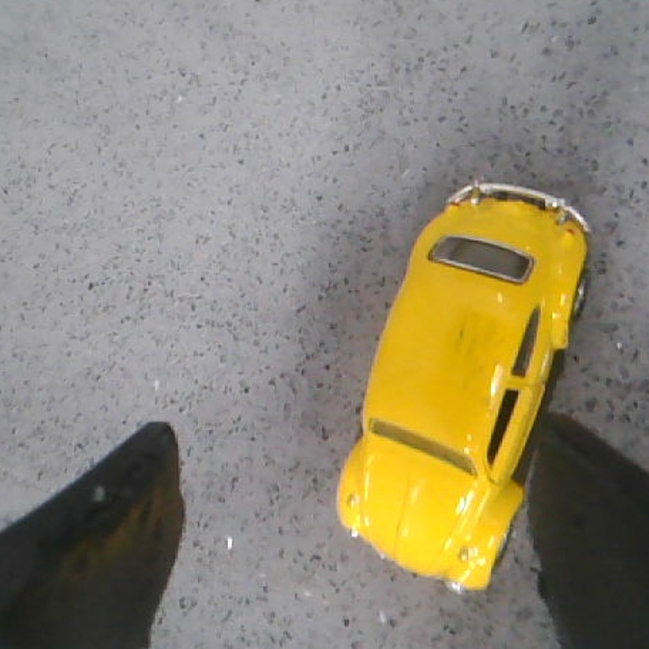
**Question:** Does the yellow beetle have a width larger than 3 cm? Return JSON.
**Answer:** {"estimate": true}

**Question:** What's the depth to the yellow beetle (cm)? Return JSON.
**Answer:** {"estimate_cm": 17.2}

**Question:** Let me know the length of the yellow beetle. In cm, please. Return JSON.
**Answer:** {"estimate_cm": 10.8}

